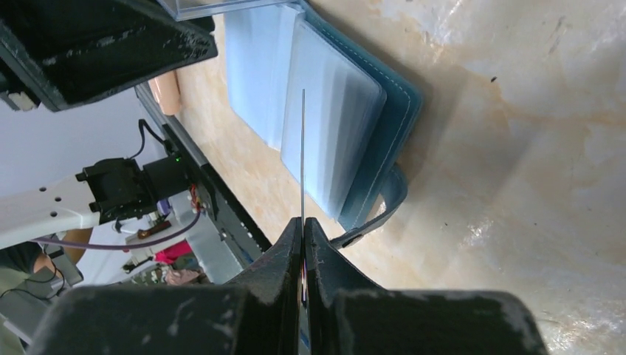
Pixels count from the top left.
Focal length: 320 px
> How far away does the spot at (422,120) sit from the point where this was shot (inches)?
I'd estimate 5 in.
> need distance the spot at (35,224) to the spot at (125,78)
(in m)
Approximately 0.34 m.
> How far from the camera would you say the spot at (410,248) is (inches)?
Roughly 6 in from the viewpoint.
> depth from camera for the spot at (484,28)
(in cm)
It's 10 cm away.
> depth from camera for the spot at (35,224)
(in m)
It's 0.38 m away.
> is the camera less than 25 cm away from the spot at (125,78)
yes
